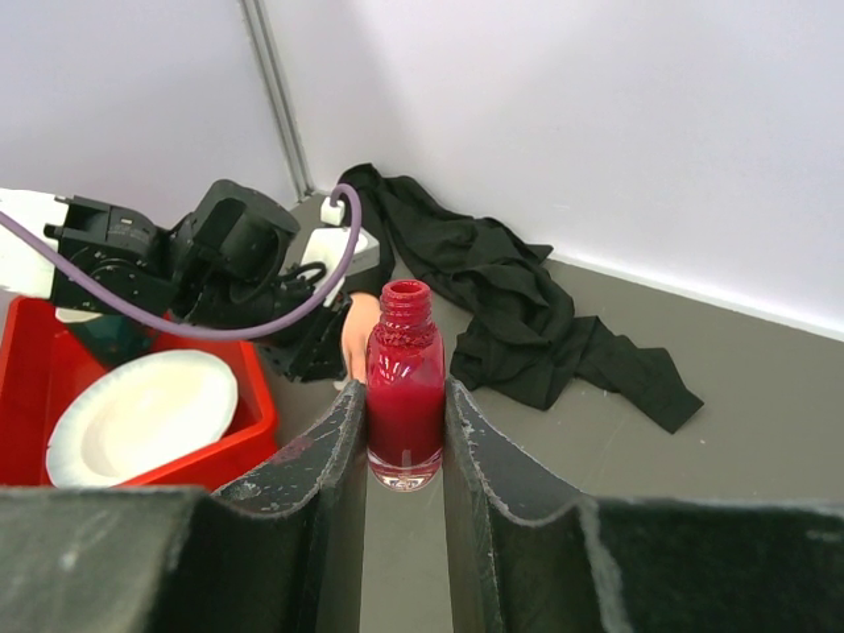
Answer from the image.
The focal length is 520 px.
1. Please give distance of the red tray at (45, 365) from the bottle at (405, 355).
799 millimeters.
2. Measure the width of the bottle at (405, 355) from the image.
18 millimeters.
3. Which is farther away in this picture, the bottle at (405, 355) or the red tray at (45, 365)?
The red tray.
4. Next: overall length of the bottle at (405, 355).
54 millimeters.
